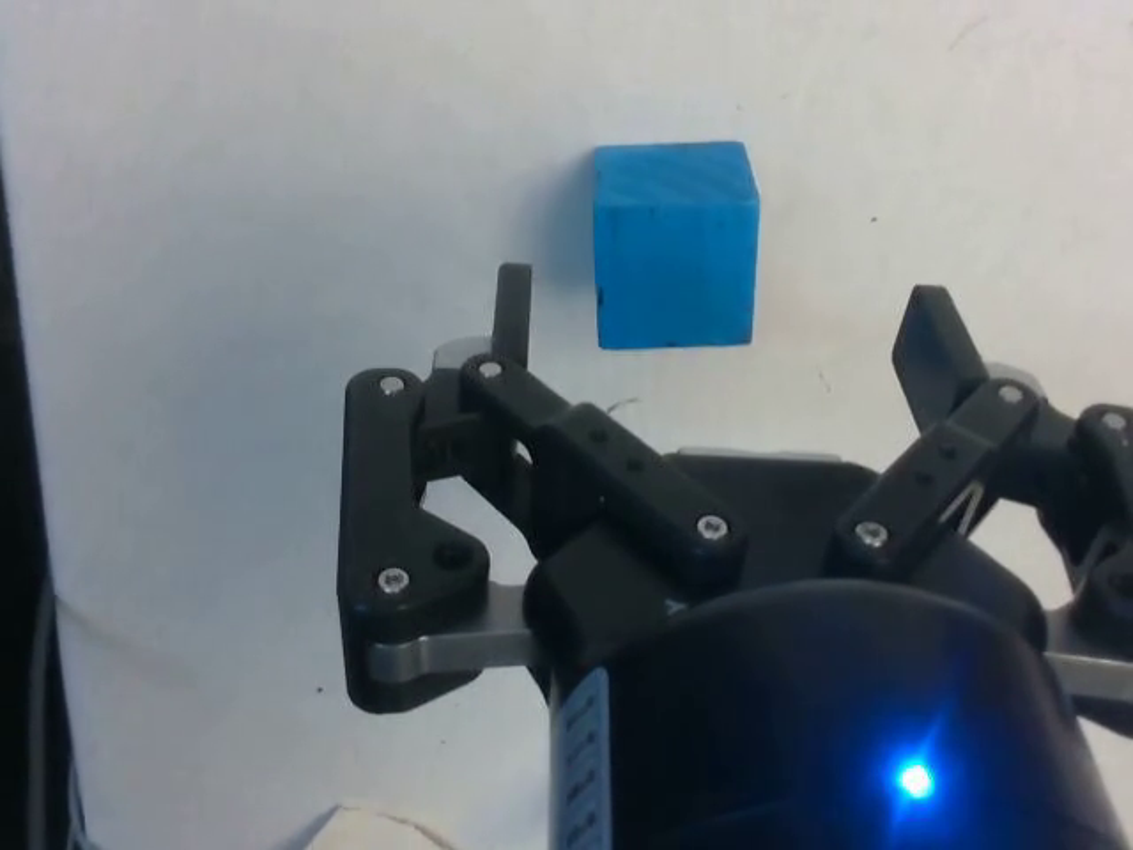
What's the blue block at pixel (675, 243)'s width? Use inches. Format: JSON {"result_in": 2}
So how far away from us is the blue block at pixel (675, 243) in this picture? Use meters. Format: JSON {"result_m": 0.32}
